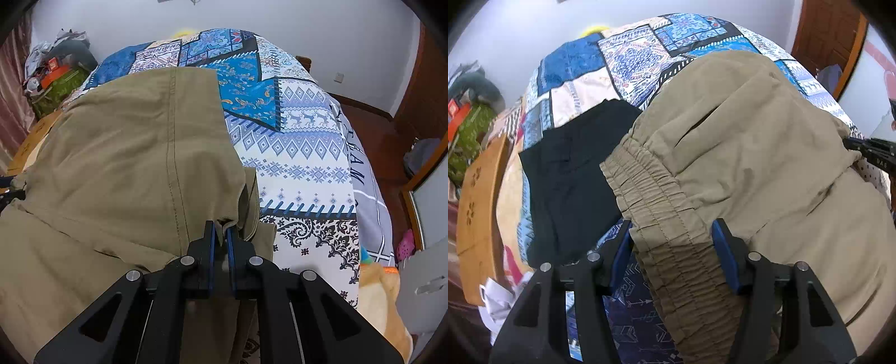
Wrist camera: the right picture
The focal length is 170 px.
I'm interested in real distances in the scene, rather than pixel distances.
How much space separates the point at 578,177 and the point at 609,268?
7.85 inches

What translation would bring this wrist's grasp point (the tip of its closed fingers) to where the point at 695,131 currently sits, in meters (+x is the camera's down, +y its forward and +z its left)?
(-0.073, 0.003, -0.018)

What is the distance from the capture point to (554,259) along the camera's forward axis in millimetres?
164

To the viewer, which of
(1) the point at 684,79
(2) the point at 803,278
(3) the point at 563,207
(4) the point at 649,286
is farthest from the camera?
(3) the point at 563,207

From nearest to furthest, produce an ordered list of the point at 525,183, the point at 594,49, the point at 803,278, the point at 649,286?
1. the point at 803,278
2. the point at 649,286
3. the point at 525,183
4. the point at 594,49

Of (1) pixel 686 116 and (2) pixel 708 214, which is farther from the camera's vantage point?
(1) pixel 686 116

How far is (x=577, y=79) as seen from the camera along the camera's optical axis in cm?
32.6

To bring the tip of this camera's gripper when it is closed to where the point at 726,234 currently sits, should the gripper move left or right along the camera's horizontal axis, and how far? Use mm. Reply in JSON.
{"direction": "right", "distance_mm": 30}

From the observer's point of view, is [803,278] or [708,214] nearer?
[803,278]

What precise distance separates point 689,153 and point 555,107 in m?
0.35

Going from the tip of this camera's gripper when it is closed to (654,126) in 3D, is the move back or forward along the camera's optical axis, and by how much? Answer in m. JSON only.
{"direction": "forward", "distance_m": 0.030}

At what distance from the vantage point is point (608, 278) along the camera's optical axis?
2.52 inches

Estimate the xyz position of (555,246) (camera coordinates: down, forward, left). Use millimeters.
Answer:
(86, 173, 153)

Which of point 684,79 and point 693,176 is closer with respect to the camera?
point 693,176

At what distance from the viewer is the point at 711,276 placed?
89 millimetres

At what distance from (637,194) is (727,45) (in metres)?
0.46

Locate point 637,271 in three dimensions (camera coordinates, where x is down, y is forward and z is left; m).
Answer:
(0.066, 0.111, 0.025)

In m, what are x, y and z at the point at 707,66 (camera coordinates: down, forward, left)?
(-0.129, 0.163, -0.040)

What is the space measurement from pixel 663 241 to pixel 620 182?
71 millimetres

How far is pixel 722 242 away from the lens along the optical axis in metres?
0.09

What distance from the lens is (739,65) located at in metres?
0.14

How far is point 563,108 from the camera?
0.30m

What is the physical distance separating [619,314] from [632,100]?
0.35 metres

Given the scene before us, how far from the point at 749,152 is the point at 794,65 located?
0.41 metres

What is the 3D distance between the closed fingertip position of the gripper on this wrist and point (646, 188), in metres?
0.04

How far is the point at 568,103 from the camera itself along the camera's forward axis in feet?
1.02

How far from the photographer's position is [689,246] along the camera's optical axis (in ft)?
0.33
